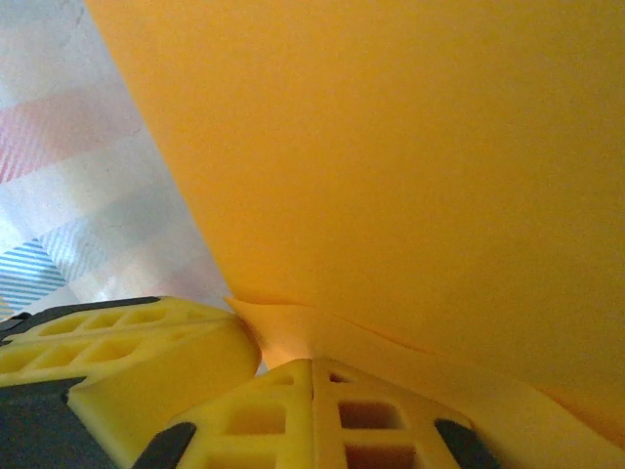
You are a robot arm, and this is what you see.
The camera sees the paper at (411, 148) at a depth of 0.046 m.
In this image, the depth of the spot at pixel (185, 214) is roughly 0.105 m.
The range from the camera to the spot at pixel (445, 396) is 0.065 m.
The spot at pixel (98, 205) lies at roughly 0.172 m from the camera.
